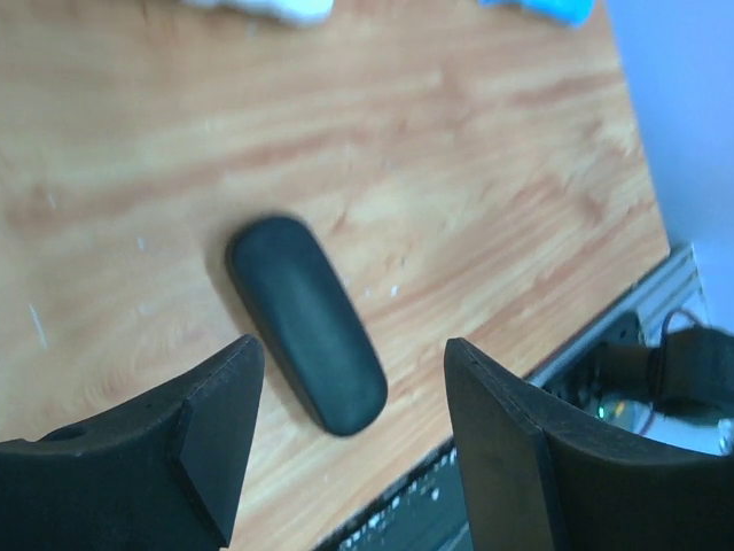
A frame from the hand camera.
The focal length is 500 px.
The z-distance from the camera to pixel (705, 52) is 626 millimetres.
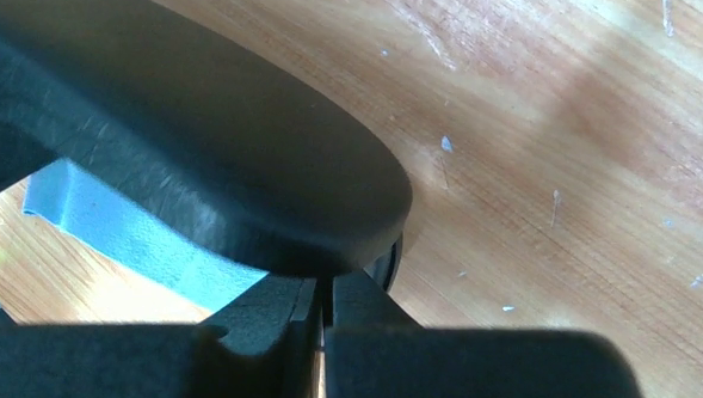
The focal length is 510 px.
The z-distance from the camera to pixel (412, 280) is 151 millimetres.
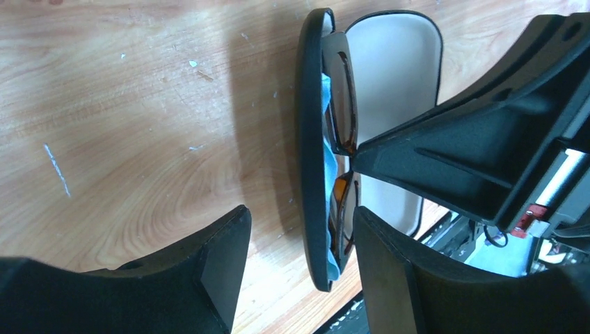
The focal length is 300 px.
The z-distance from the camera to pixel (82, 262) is 133 millimetres.
